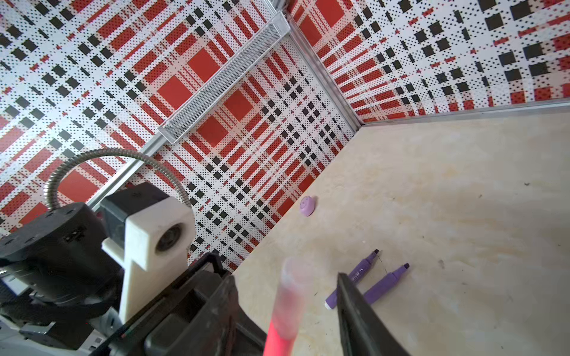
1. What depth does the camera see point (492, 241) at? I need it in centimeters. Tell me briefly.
Point (492, 241) appears at a camera distance of 24.6 cm.
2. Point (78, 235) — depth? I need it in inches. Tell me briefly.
The camera sees point (78, 235) at a depth of 6.2 in.
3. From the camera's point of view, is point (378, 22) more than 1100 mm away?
no
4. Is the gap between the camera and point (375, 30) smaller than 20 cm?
no
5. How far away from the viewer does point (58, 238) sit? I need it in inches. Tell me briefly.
In this image, the depth of point (58, 238) is roughly 5.8 in.
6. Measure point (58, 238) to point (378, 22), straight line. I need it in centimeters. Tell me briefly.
As the crow flies, point (58, 238) to point (378, 22) is 60.9 cm.
